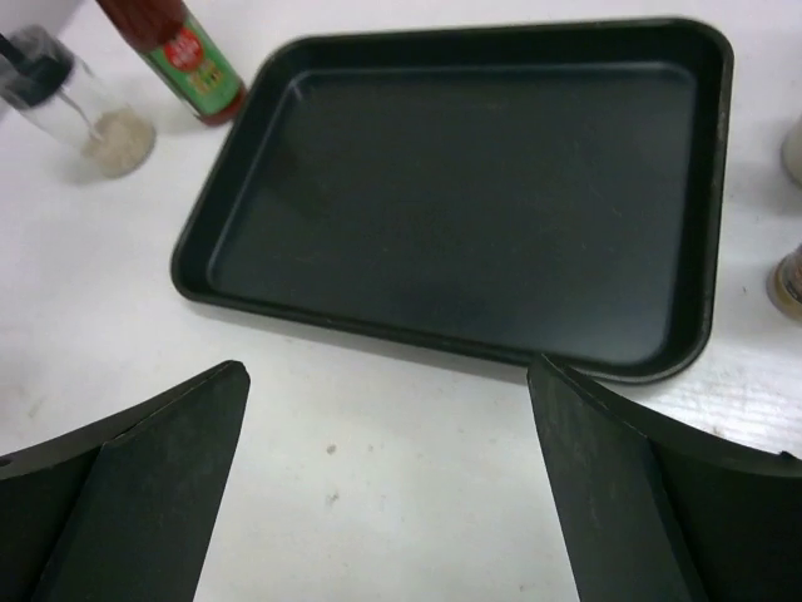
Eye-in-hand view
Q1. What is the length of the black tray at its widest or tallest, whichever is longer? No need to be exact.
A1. 337 millimetres

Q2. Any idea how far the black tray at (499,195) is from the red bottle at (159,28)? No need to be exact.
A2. 271 millimetres

